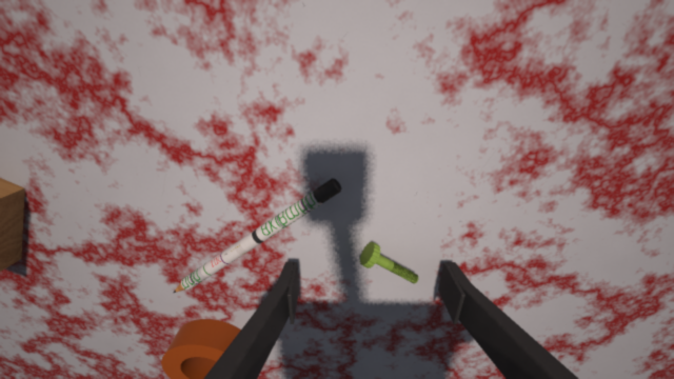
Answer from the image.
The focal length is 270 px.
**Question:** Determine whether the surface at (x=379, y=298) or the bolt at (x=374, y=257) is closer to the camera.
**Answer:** The bolt at (x=374, y=257)

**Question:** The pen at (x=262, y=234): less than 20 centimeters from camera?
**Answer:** Yes

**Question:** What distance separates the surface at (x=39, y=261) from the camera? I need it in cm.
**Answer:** Roughly 16.9 centimeters

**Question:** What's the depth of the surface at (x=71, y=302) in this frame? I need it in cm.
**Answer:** Roughly 18.6 centimeters

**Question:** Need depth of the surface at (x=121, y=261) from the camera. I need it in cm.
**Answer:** Roughly 16.7 centimeters

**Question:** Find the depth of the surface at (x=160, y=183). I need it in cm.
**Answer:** Roughly 14.2 centimeters

